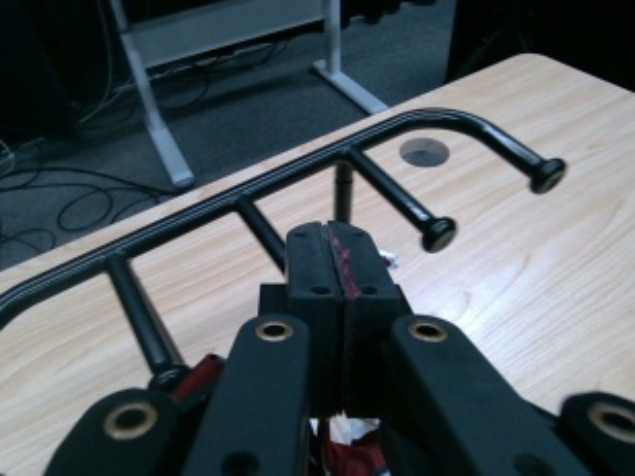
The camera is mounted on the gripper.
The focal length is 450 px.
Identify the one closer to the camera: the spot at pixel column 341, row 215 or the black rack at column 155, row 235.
It looks like the black rack at column 155, row 235 is nearer.

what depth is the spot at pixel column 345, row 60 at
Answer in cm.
About 188 centimetres.

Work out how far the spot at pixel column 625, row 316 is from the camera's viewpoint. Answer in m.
Its depth is about 0.33 metres.

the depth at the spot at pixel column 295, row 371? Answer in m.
Somewhere near 0.06 metres.

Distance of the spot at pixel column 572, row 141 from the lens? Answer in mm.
Approximately 462 millimetres.

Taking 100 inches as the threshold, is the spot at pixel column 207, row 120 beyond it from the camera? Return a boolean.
false

